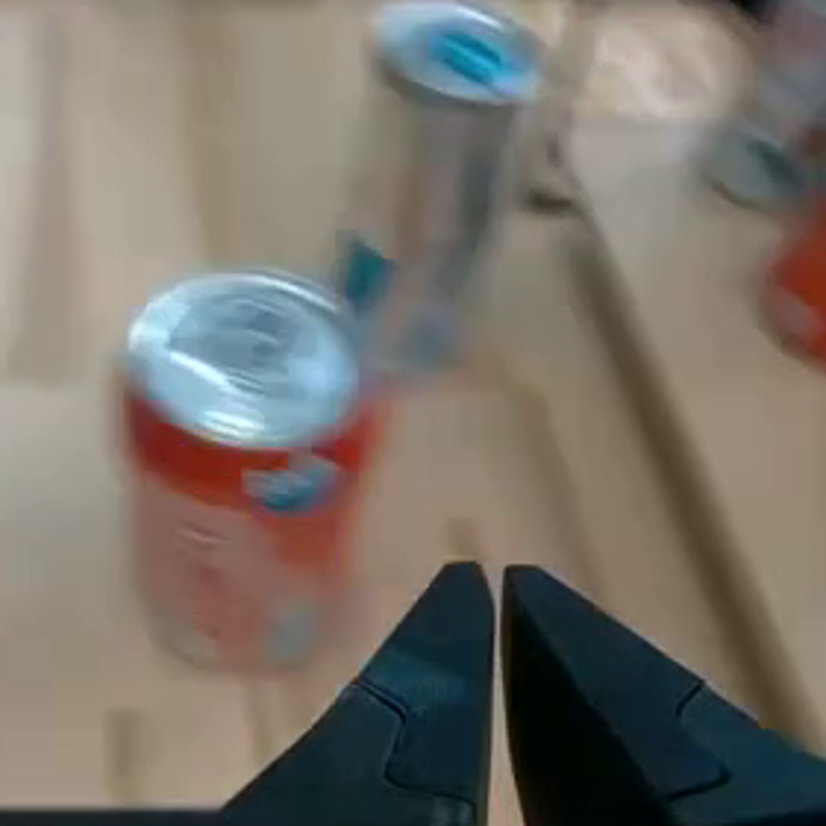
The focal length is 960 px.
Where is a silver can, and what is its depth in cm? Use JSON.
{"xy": [460, 60], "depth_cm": 28.7}
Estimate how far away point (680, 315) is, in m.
0.37
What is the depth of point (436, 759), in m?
0.06
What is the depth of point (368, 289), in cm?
34.5
